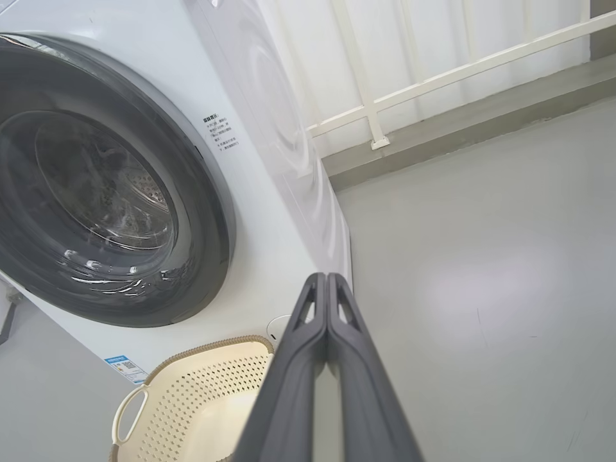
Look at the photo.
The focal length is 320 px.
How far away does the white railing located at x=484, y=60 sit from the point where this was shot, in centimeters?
103.2 centimeters.
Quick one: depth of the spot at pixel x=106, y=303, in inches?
21.6 inches.
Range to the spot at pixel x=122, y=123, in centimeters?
36.7 centimeters.
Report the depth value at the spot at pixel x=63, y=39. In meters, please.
0.348 meters.
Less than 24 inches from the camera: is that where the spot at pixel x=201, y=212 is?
Yes.
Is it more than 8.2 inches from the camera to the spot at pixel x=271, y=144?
Yes.
